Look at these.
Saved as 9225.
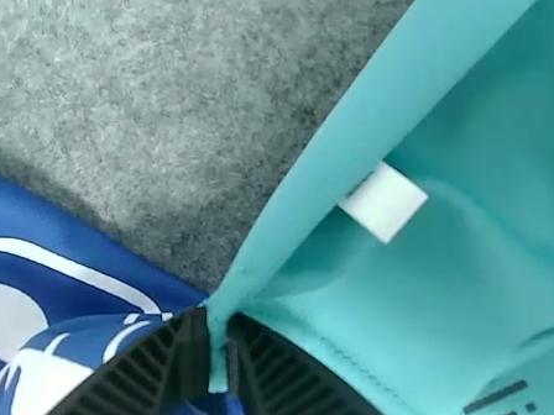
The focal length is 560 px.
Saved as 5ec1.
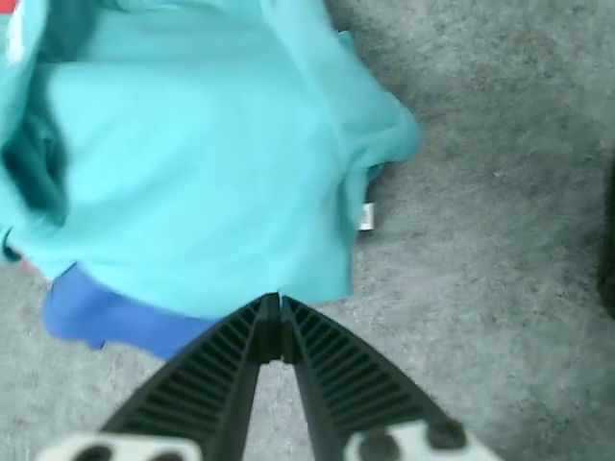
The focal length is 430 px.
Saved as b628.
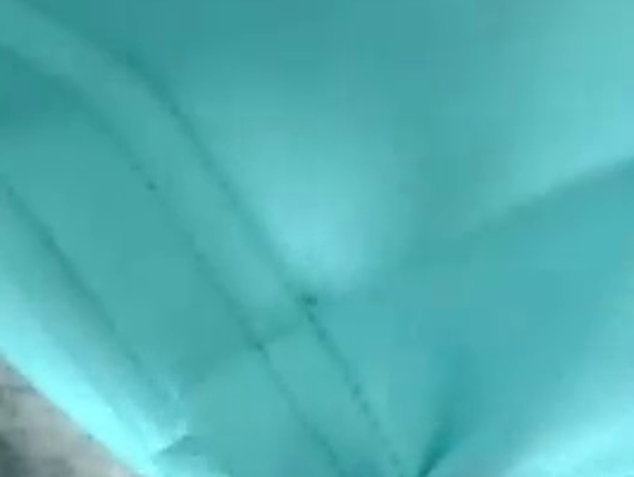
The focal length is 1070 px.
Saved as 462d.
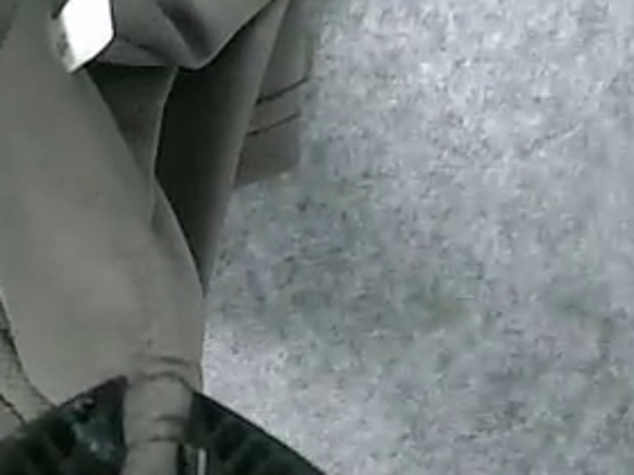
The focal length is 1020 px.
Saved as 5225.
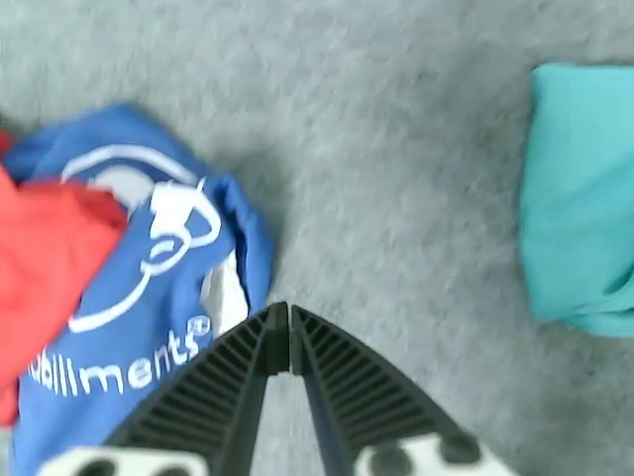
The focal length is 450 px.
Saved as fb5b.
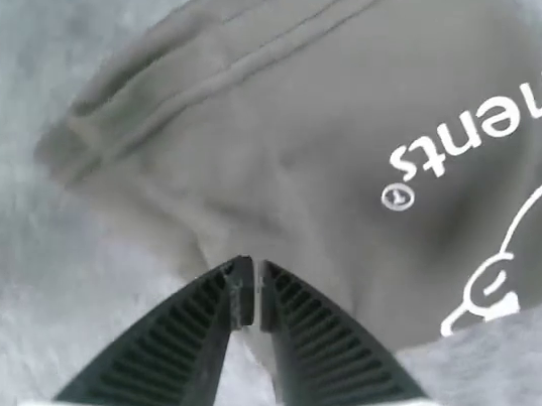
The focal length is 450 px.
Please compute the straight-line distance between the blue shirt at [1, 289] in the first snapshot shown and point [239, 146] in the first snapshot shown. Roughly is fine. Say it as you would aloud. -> nine centimetres
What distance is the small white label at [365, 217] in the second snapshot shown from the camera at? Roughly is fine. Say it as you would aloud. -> twenty-one centimetres
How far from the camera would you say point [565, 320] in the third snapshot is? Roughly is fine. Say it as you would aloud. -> twelve centimetres
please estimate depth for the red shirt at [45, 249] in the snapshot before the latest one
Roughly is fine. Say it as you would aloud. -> twenty-two centimetres
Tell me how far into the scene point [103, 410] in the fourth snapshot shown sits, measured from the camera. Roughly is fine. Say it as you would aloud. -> twelve centimetres
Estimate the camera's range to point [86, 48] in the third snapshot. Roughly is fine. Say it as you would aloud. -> twelve centimetres
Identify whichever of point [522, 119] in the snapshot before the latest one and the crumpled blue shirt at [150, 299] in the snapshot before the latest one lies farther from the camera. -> point [522, 119] in the snapshot before the latest one
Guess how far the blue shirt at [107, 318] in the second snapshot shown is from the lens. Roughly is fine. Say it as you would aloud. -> twenty-four centimetres
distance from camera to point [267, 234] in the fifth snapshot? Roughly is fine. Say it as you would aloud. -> twenty-five centimetres
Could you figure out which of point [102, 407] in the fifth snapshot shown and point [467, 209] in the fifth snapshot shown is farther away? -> point [467, 209] in the fifth snapshot shown
